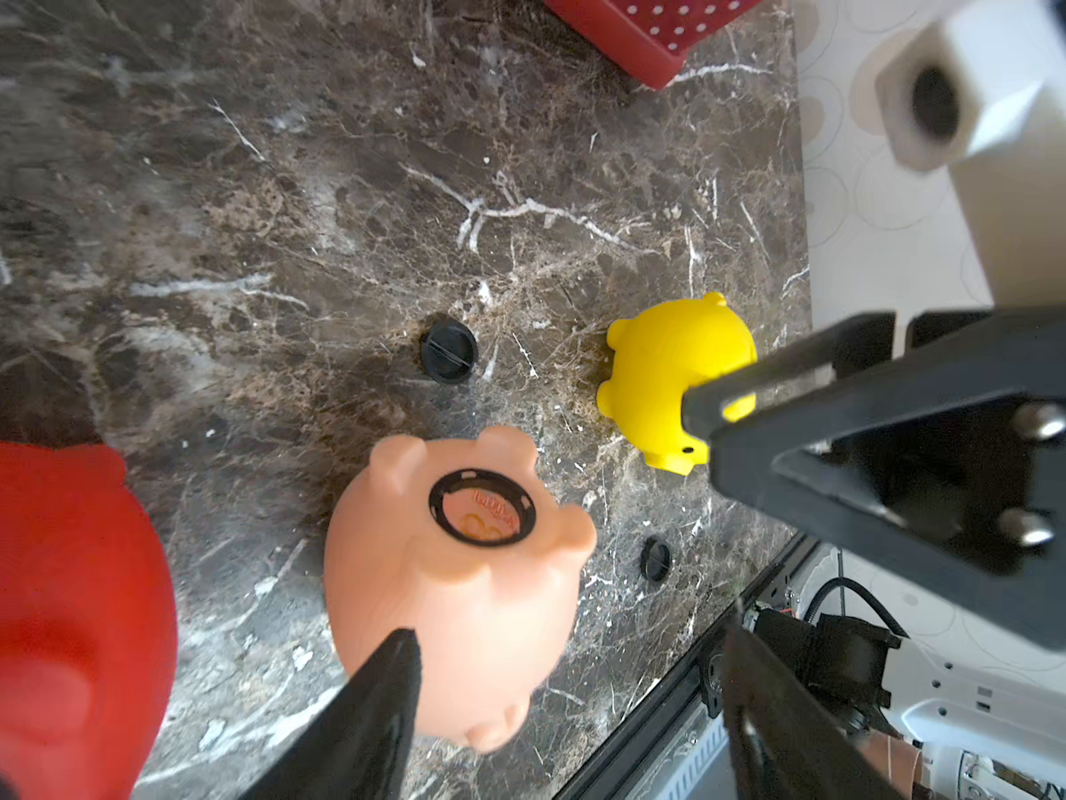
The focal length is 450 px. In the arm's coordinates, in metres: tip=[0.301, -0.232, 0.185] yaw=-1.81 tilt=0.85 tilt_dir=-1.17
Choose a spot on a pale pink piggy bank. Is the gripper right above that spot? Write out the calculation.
Pale pink piggy bank: at (458, 554)
Where the gripper would land: (423, 562)
Gap right in the picture ≈ 0.012 m
Gap up in the picture ≈ 0.001 m
Picture right, in the arm's axes = (cos(yaw), sin(yaw)) = (cos(-1.81), sin(-1.81)) = (-0.237, -0.972)
Picture up, in the arm's axes = (-sin(yaw), cos(yaw)) = (0.972, -0.237)
Move = gap right × picture right + gap up × picture up = 0.012 × (-0.237, -0.972) + 0.001 × (0.972, -0.237) = (-0.002, -0.012) m
New position = tip + move = (0.301, -0.232) + (-0.002, -0.012) = (0.299, -0.244) m
Distance to move = √((-0.002)² + (-0.012)²) = 0.012 m
Lined up (within 0.02 m)? 0.012 < 0.02, so yes
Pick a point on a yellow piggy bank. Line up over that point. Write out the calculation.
Yellow piggy bank: at (684, 343)
Where the gripper would land: (423, 562)
Gap right in the picture ≈ 0.189 m
Gap up in the picture ≈ 0.084 m
Picture right, in the arm's axes = (cos(yaw), sin(yaw)) = (cos(-1.81), sin(-1.81)) = (-0.237, -0.972)
Picture up, in the arm's axes = (-sin(yaw), cos(yaw)) = (0.972, -0.237)
Move = gap right × picture right + gap up × picture up = 0.189 × (-0.237, -0.972) + 0.084 × (0.972, -0.237) = (0.037, -0.204) m
New position = tip + move = (0.301, -0.232) + (0.037, -0.204) = (0.338, -0.436) m
Distance to move = √(0.037² + (-0.204)²) = 0.207 m
Lined up before moving (within 0.02 m)? 0.207 ≥ 0.02, so no
